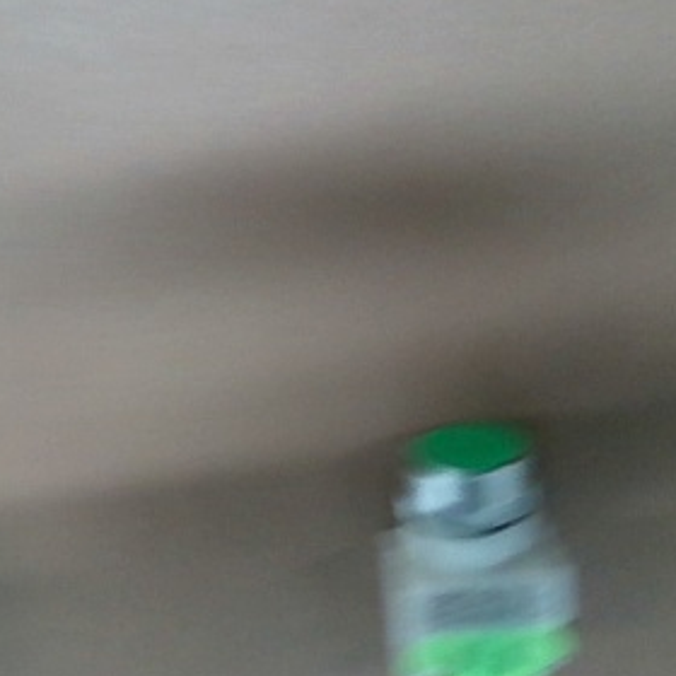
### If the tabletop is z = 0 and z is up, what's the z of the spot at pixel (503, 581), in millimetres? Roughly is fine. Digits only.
23

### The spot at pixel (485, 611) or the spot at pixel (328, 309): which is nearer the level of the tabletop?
spot at pixel (328, 309)

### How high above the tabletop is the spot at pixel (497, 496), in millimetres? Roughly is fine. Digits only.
19

